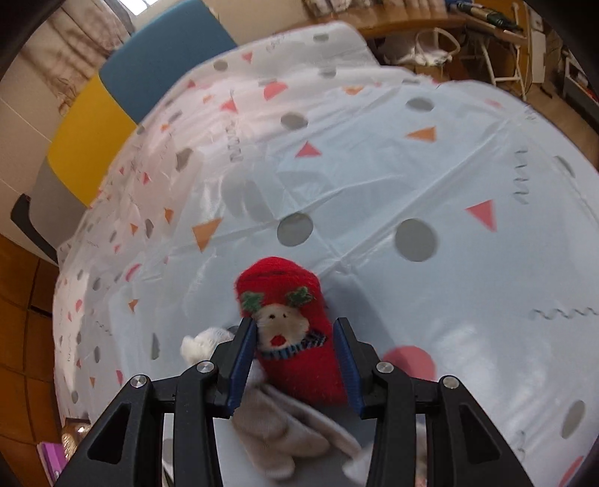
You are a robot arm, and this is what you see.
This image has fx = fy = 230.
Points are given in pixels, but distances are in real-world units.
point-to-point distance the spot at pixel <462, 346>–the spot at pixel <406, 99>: 0.254m
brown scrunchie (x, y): not in frame
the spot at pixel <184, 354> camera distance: 0.125m
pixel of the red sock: <296, 337>
